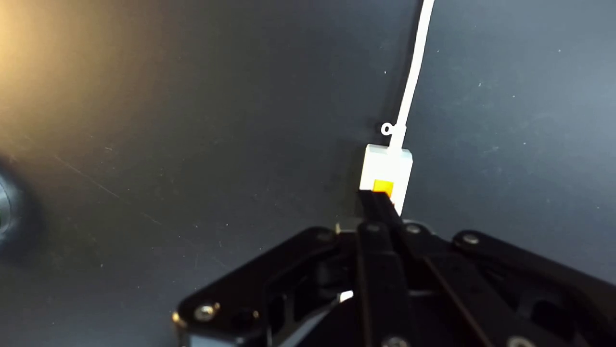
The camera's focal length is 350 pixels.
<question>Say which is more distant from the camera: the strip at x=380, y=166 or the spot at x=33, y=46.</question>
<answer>the spot at x=33, y=46</answer>
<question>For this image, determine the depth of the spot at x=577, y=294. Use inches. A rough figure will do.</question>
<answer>4 inches</answer>
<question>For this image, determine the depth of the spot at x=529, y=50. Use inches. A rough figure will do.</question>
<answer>14 inches</answer>
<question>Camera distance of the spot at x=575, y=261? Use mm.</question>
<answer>418 millimeters</answer>
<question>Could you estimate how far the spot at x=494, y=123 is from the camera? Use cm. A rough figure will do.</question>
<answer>38 centimeters</answer>
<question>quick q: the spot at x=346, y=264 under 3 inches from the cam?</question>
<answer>nope</answer>
